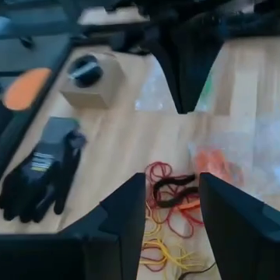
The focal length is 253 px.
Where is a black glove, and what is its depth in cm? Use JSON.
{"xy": [41, 175], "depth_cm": 49.2}
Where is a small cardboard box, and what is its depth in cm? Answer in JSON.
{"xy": [86, 97], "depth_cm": 54.4}
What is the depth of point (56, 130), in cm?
53.3
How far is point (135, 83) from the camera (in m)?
0.583
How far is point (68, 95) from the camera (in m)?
0.561
